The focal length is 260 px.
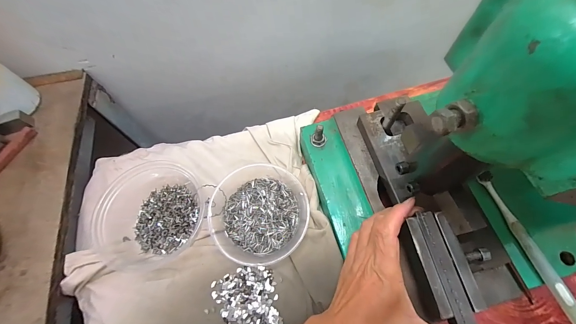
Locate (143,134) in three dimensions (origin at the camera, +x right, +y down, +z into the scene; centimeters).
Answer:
(-32.9, -6.2, 58.6)

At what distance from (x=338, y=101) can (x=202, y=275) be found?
466 millimetres

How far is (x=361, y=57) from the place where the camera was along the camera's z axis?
0.52 meters

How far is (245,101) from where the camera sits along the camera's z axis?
1.984ft

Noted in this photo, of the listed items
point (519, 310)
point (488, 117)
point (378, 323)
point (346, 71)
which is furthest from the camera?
point (346, 71)

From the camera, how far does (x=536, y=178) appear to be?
14.3 cm

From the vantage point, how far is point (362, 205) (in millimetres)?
308

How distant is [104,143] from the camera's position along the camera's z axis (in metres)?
0.49

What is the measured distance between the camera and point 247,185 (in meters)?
0.35

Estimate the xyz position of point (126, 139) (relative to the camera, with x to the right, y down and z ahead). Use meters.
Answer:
(-0.352, -0.048, 0.561)

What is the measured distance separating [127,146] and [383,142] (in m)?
0.53

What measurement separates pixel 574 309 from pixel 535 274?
0.04 meters

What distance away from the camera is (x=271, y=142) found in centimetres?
40.3

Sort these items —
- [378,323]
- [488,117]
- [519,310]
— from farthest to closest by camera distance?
[519,310] > [378,323] > [488,117]

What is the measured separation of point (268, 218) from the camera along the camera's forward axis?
0.33 meters

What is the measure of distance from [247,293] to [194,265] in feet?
0.27

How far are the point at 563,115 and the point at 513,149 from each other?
3.4 centimetres

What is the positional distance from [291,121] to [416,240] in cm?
25.5

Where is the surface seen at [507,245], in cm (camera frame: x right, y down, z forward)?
(24.6, 9.4, 28.9)

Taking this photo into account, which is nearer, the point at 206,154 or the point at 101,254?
the point at 101,254

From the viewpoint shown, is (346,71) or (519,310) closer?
(519,310)

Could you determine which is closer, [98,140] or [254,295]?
[254,295]

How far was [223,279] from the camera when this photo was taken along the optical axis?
32.4cm
